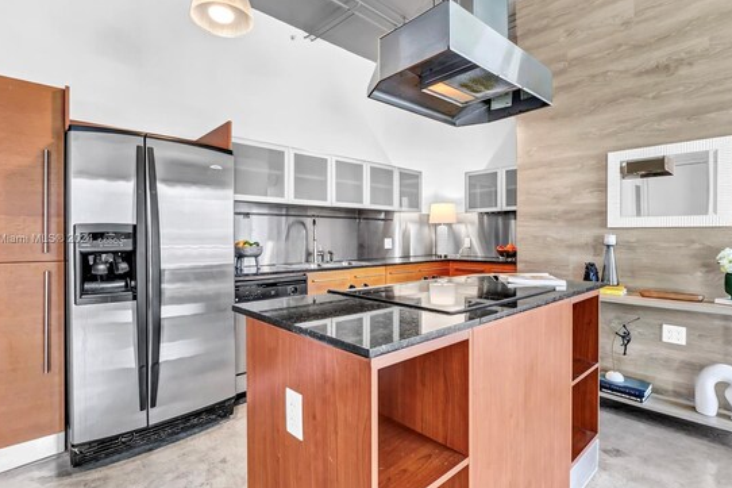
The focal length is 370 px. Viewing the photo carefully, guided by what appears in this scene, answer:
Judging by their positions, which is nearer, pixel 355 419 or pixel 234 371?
pixel 355 419

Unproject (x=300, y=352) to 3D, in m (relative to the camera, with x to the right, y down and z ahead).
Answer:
(-0.19, 0.31, 1.06)

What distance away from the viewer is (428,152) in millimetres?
5321

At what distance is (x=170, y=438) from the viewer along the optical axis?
230cm

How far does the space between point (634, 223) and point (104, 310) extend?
351cm

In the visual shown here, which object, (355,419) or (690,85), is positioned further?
(690,85)

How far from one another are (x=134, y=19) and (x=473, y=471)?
358cm

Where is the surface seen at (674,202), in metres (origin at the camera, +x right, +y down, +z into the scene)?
(2.09, -0.29, 2.62)

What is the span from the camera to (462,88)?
1.65 metres

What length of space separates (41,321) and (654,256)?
12.8 ft

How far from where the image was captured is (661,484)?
195cm

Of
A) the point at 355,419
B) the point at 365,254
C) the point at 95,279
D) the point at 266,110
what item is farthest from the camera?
the point at 365,254

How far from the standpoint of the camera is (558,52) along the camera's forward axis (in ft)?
10.3

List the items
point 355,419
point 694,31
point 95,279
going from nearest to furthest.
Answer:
point 355,419 → point 95,279 → point 694,31

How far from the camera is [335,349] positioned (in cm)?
95

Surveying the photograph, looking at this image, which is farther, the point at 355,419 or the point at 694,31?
the point at 694,31

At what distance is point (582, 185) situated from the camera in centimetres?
304

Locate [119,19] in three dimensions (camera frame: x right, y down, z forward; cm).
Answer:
(-185, -168, 272)

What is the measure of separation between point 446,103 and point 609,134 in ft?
5.86

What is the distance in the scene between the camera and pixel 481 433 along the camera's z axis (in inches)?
46.9

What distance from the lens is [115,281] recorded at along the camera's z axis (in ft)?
6.98

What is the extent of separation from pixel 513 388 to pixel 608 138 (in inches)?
95.3

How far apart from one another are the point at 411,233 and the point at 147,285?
347 cm
